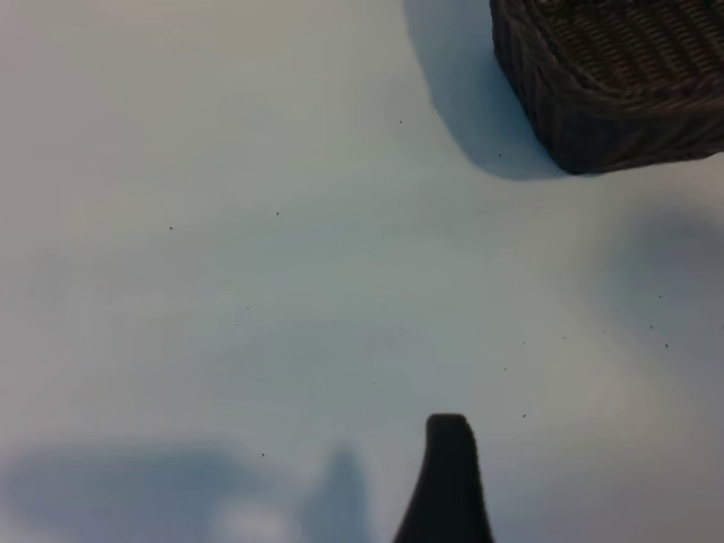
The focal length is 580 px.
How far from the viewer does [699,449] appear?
85 mm

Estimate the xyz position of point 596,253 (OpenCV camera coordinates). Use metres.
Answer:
(0.038, 0.000, 0.097)

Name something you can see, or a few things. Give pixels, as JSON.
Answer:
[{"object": "basket", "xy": [611, 126]}]

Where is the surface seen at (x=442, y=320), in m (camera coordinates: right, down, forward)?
(0.012, 0.010, 0.093)

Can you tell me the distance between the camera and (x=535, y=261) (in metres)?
0.096

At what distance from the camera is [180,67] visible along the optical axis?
0.376ft

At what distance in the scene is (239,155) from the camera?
0.106 meters

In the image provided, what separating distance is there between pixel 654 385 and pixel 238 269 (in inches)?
2.67

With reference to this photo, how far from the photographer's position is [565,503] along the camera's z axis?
0.082 meters

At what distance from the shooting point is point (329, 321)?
94 millimetres

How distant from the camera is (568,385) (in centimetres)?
8.9

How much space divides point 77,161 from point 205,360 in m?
0.045

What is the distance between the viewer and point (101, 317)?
0.096m

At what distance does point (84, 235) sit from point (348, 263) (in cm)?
4.6

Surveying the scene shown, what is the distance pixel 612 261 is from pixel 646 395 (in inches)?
0.85
